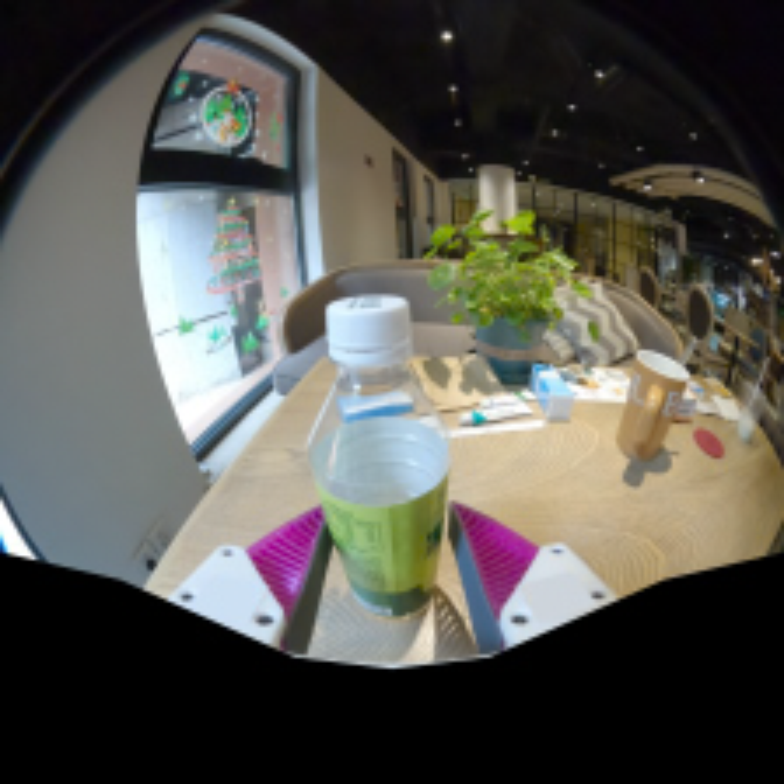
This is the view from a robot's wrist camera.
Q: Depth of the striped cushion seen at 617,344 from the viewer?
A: 1.080 m
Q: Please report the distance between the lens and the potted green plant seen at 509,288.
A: 0.433 m
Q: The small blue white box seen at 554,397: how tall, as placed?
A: 0.042 m
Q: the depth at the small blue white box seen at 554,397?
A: 0.391 m
